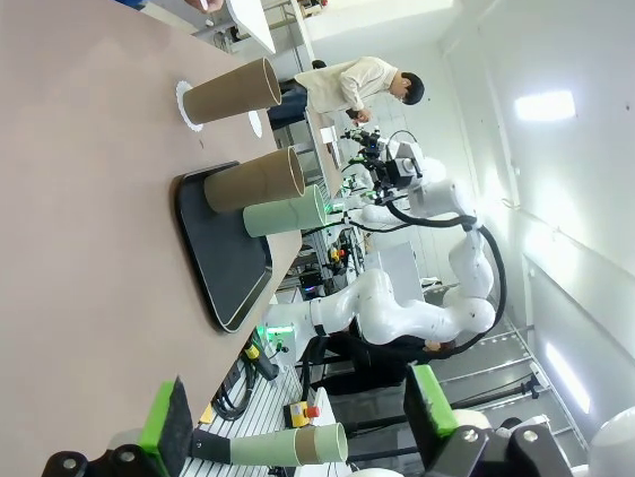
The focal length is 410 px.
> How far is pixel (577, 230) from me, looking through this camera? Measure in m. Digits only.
3.01
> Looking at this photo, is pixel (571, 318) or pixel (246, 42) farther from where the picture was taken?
pixel (246, 42)
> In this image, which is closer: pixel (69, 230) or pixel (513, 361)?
pixel (69, 230)
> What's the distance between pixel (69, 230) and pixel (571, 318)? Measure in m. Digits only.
4.09
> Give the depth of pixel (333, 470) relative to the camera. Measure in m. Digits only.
1.34
